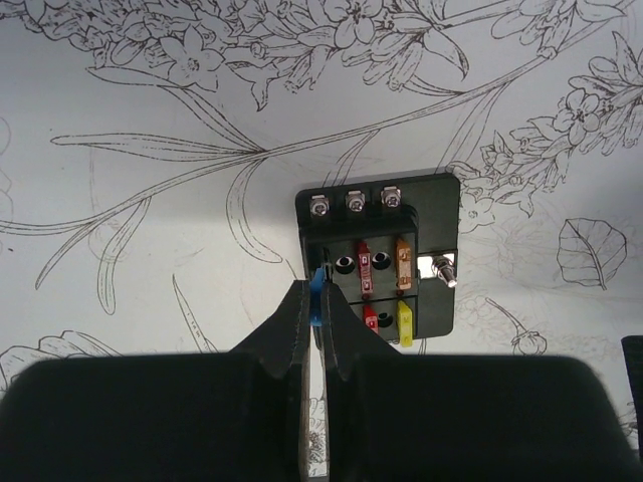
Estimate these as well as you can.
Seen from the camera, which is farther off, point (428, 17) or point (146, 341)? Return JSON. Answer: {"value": "point (146, 341)"}
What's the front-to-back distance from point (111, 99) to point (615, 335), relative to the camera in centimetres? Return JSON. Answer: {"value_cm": 6.8}
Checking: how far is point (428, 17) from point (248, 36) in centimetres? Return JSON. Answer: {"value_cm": 6.6}
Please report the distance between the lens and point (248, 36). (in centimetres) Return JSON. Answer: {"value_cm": 14.2}
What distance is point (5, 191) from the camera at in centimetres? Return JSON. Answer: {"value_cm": 16.1}
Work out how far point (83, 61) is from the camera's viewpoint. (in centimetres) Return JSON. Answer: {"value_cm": 14.2}
